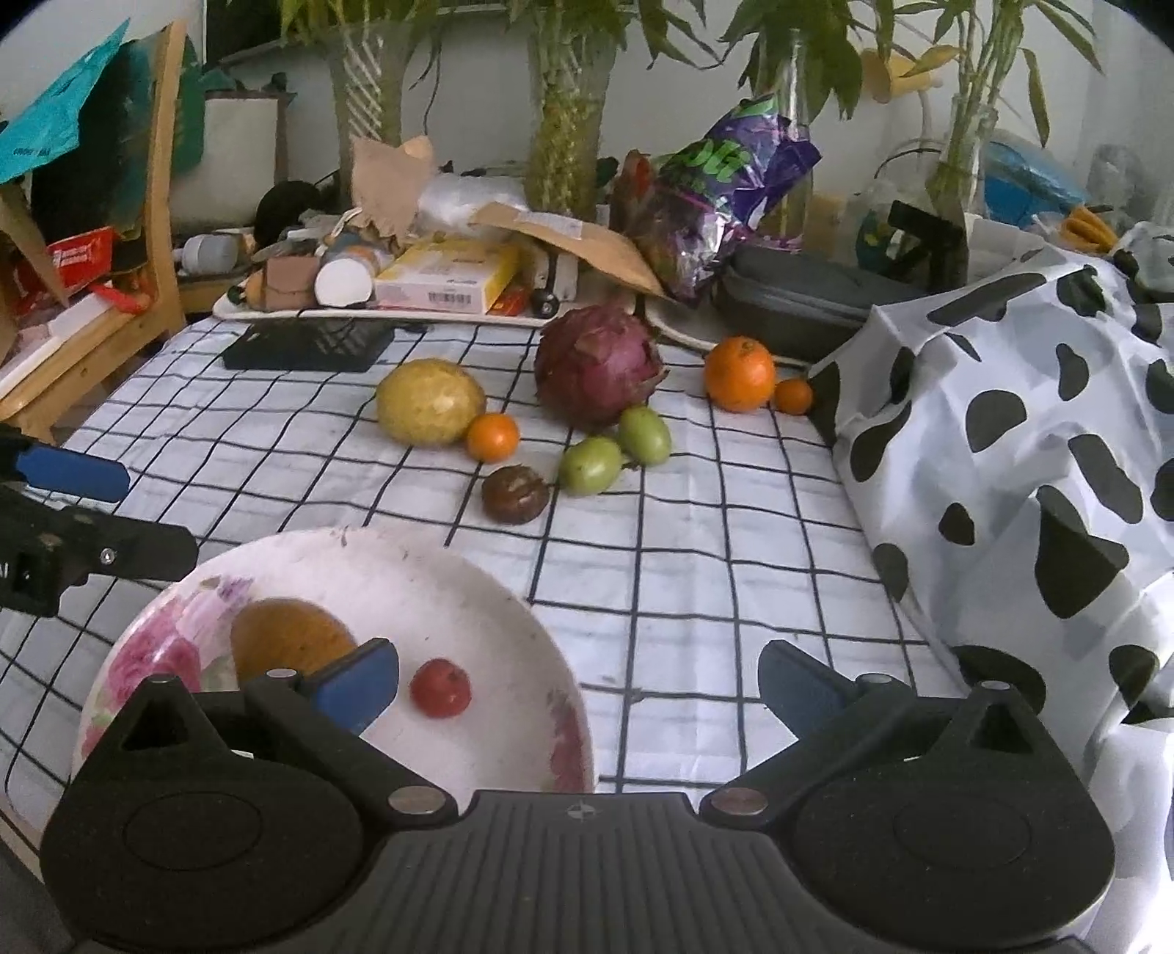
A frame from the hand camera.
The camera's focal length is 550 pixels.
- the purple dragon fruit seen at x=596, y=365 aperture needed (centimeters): 7.7
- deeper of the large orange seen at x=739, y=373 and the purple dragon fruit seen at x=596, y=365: large orange
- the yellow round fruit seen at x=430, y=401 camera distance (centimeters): 28.9
